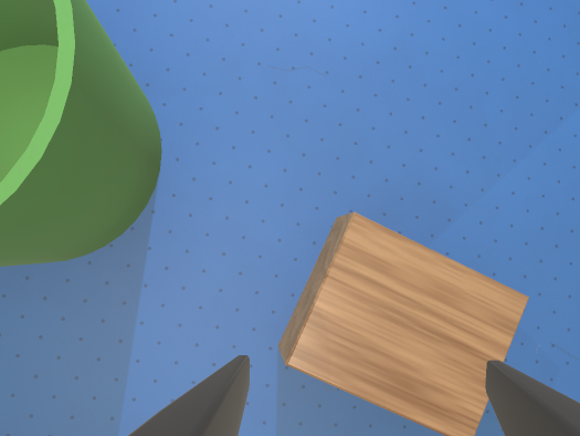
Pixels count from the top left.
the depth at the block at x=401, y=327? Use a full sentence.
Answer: The z-distance from the camera to the block at x=401, y=327 is 172mm.
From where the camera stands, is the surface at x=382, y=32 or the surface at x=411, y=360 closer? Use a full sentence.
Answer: Checking the surface at x=382, y=32 against the surface at x=411, y=360, the one with less depth is the surface at x=411, y=360.
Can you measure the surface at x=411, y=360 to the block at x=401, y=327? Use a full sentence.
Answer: The vector from the surface at x=411, y=360 to the block at x=401, y=327 has a length of 12mm.
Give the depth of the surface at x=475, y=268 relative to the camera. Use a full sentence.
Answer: Looking through the camera, the surface at x=475, y=268 is about 211mm away.
